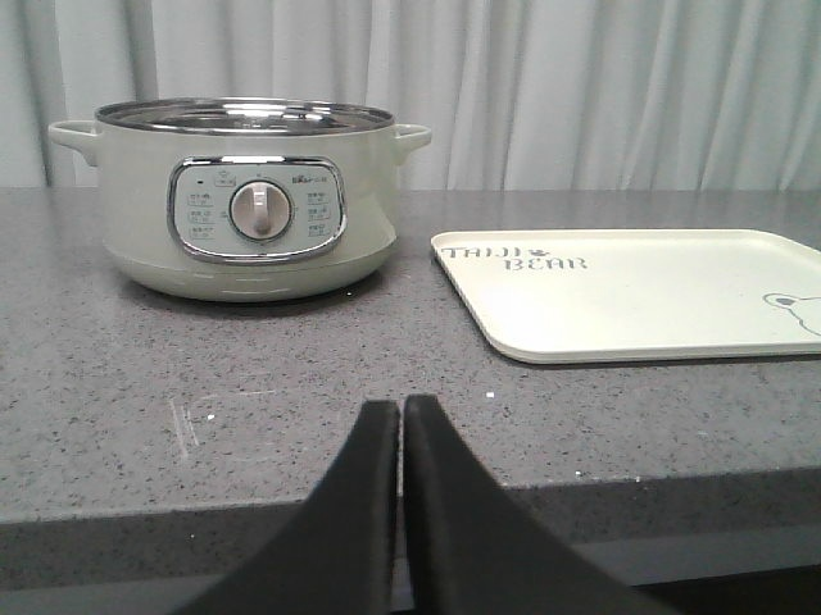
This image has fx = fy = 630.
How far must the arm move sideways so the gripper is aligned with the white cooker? About 3.9 in left.
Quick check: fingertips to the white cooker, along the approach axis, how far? Roughly 12.4 in ahead of the tips.
